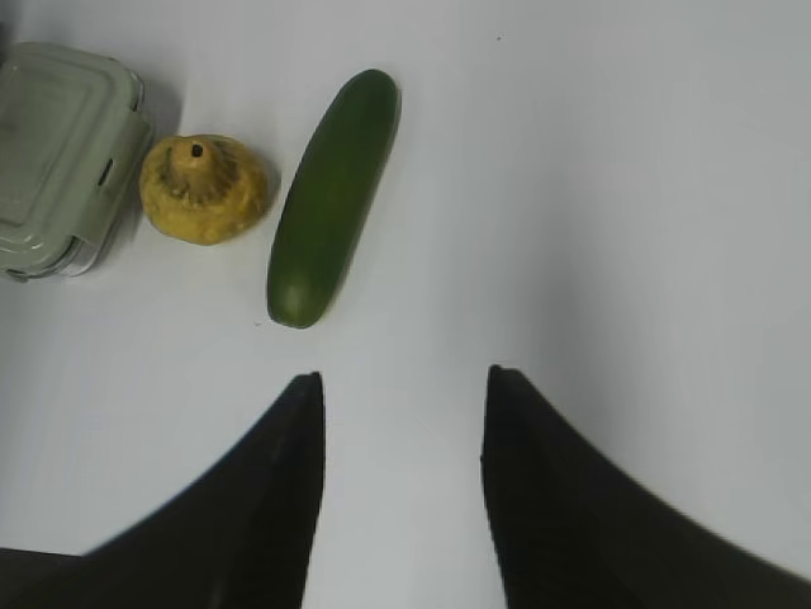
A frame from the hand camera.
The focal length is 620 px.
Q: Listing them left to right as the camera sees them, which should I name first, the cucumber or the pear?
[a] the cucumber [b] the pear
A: b
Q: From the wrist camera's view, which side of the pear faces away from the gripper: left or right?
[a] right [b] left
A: b
